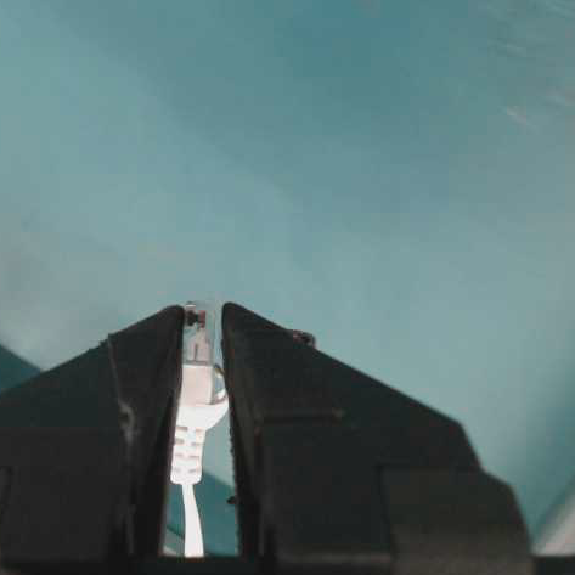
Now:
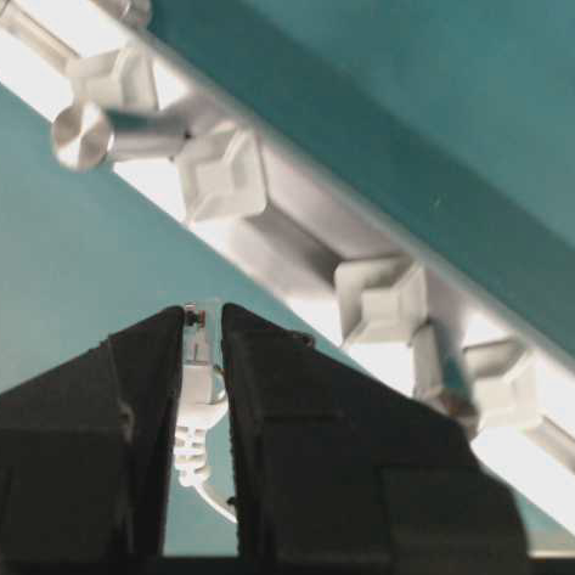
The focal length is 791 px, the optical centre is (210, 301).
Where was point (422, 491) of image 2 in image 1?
on the gripper
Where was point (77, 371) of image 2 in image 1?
on the gripper
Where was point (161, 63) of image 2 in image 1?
out of view
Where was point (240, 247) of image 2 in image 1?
out of view
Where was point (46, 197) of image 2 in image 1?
out of view
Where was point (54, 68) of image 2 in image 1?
out of view
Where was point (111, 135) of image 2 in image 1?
out of view
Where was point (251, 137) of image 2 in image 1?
out of view
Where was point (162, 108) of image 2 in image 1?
out of view
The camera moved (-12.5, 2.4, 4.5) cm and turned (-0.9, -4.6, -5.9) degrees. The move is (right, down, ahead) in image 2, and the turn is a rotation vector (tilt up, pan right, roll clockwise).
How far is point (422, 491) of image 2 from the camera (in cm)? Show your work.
Match in image 1: it moves with the camera, so can't triangulate
Depth by eye ≈ 7.4 cm
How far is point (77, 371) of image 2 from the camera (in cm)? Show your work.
Match in image 1: it moves with the camera, so can't triangulate
Depth by eye ≈ 10.2 cm
